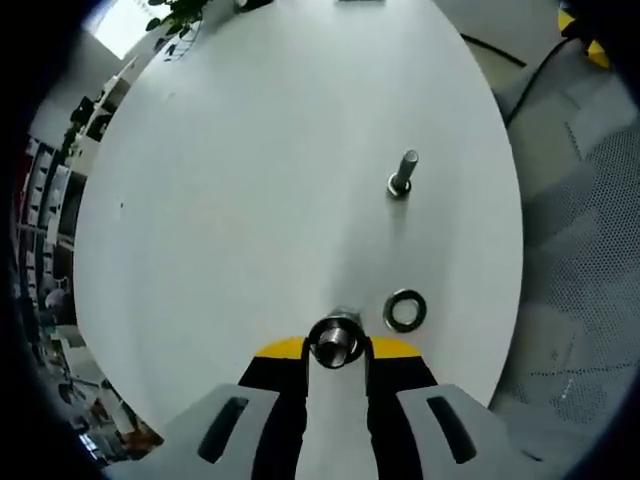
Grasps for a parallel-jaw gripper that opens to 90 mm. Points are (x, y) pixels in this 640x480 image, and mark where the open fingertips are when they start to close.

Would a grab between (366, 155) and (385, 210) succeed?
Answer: No

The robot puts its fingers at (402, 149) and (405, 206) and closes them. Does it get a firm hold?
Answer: Yes

